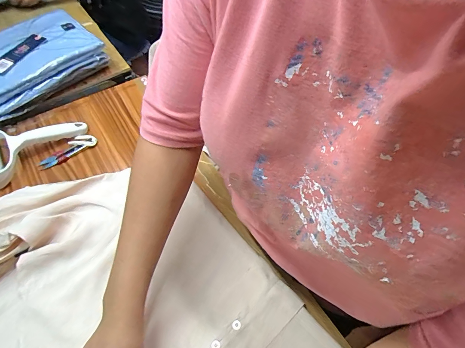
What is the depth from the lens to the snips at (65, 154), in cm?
53.2
